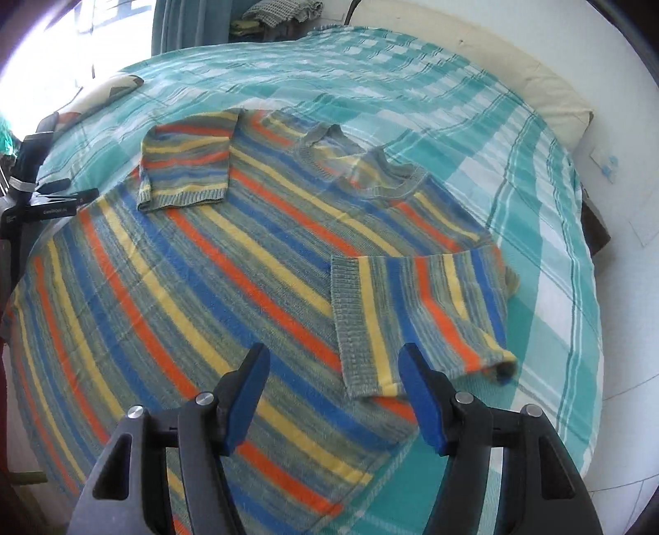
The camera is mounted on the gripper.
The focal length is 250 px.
Depth estimate for the teal plaid bedspread near 535,230, please.
1. 64 centimeters
2. 29 centimeters

2.

Which object, the neckline near 358,164 or the knitted sweater near 231,263, has more distance to the camera?
1. the knitted sweater
2. the neckline

2.

What's the distance to the point at 363,422 from the camera position?
1. 7 centimeters
2. 14 centimeters
3. 27 centimeters
4. 53 centimeters

2.

How far away does the point at 322,168 sit from the point where this was shot?
1. 9 centimeters
2. 15 centimeters
3. 25 centimeters

3.

Is the point at 190,351 nearer the camera than the point at 254,371, or is it the reverse?
1. the point at 254,371
2. the point at 190,351

1.

